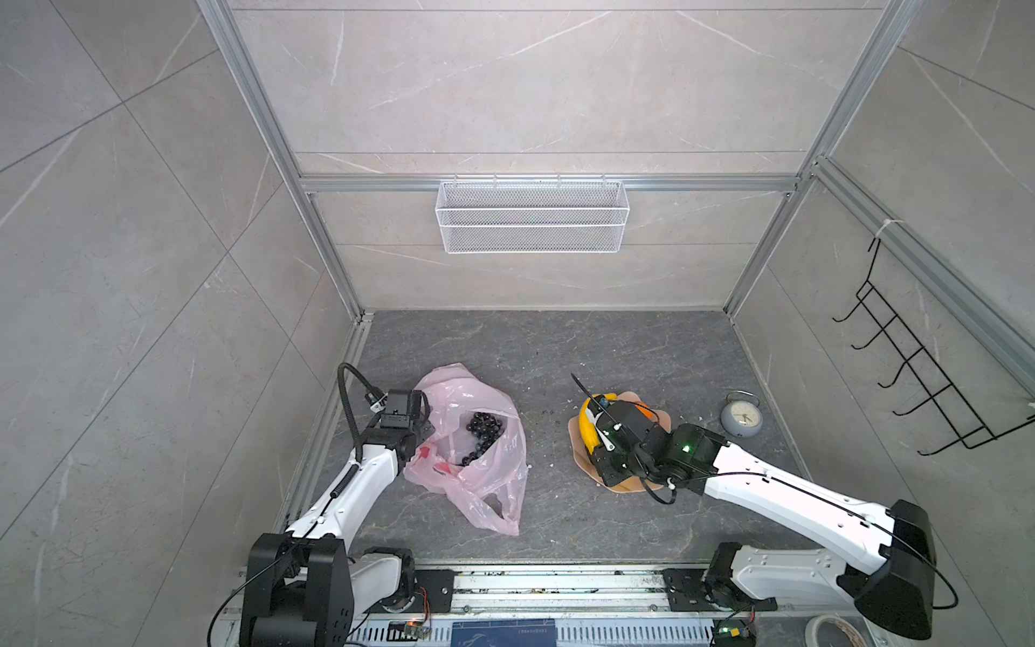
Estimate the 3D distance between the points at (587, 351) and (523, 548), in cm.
54.4
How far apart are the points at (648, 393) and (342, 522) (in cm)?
79.6
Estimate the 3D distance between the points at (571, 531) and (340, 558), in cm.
52.4
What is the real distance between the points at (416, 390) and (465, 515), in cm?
27.0
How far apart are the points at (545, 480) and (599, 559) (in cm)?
19.1
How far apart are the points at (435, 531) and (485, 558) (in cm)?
11.9
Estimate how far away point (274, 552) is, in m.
0.411
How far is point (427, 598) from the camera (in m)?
0.738
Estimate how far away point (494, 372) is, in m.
1.083
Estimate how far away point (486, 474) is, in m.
0.833
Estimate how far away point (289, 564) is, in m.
0.439
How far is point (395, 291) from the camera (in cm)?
121.4
